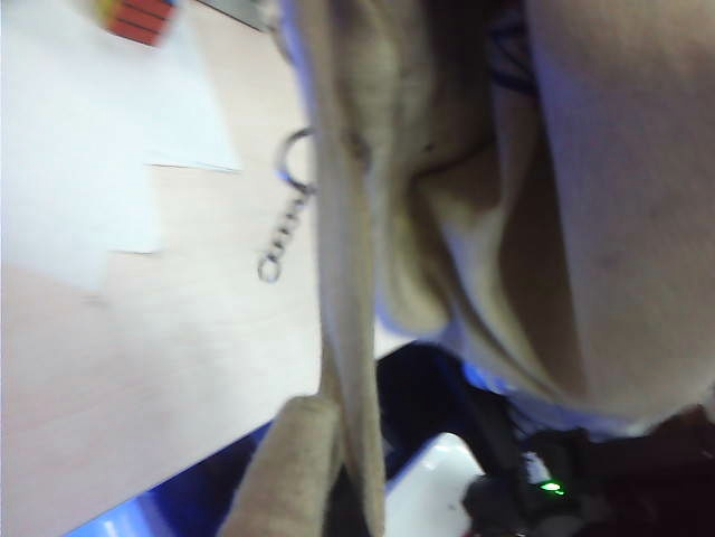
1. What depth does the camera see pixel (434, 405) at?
About 1016 millimetres.
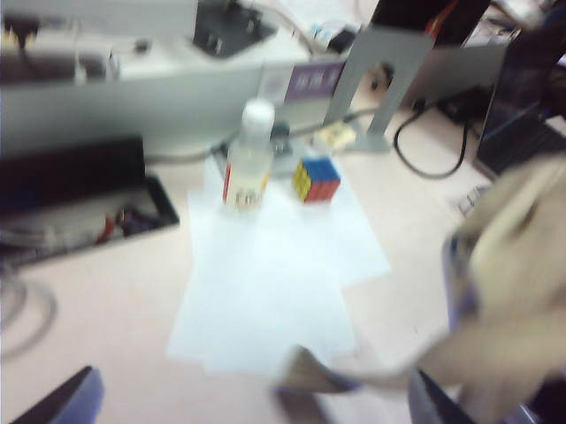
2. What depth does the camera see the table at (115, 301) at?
About 513 millimetres.
